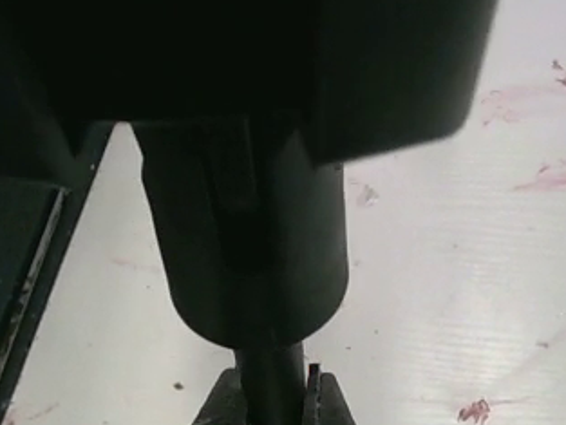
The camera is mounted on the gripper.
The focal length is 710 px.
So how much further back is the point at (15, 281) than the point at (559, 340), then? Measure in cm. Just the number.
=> 7.1
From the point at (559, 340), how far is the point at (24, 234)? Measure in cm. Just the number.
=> 30.6
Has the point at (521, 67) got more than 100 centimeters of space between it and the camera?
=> nope
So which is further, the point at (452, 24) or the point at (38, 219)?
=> point at (38, 219)
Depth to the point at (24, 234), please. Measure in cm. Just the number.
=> 42.7
